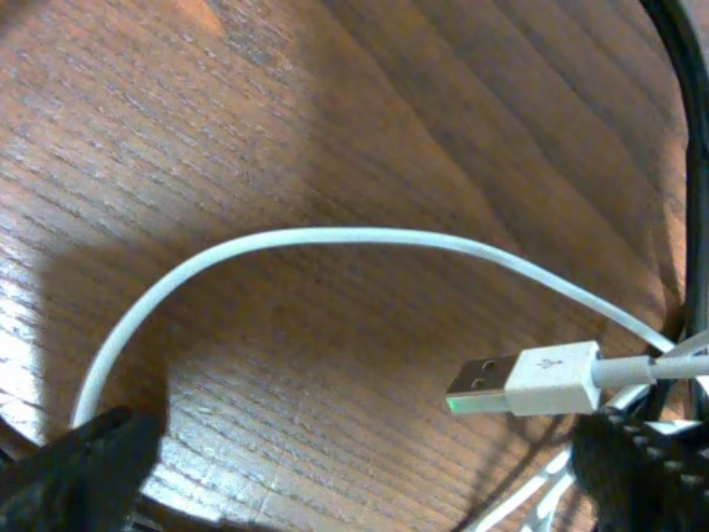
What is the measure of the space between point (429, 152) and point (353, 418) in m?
0.062

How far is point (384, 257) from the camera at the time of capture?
0.349 feet

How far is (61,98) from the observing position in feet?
0.288

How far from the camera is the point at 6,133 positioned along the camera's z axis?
8.7 centimetres

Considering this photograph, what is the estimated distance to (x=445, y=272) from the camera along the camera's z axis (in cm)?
11.0

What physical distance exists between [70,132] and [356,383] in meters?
0.076

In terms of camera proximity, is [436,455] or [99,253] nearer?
[99,253]

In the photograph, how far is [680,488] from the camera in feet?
0.221

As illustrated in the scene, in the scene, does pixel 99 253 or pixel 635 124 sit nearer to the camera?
pixel 99 253

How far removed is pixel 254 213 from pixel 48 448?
0.053 m

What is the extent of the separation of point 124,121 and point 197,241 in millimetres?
26

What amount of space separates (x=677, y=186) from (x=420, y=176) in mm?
72

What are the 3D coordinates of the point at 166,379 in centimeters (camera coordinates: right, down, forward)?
(-3.9, 2.3, 9.9)

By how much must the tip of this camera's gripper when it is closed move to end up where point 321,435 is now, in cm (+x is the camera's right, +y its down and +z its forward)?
(-0.9, 0.5, 1.4)

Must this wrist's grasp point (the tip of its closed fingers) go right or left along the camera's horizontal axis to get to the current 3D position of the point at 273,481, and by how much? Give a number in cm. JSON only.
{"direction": "left", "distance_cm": 2.0}

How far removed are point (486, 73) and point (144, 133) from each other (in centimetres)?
7.3

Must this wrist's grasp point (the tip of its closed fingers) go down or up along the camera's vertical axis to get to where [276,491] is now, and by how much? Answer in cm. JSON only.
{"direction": "down", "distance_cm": 1.7}

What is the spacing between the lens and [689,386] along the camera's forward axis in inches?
5.07

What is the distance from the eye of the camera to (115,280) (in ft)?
0.310

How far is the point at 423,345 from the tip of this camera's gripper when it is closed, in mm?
27

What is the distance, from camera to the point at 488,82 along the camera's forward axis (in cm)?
10.6

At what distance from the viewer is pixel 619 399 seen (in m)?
0.125

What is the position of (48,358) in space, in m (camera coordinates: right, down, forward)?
(-0.059, 0.018, 0.094)

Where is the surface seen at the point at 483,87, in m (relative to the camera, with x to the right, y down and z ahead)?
(0.029, -0.040, 0.106)

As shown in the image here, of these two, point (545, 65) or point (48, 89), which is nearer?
point (48, 89)
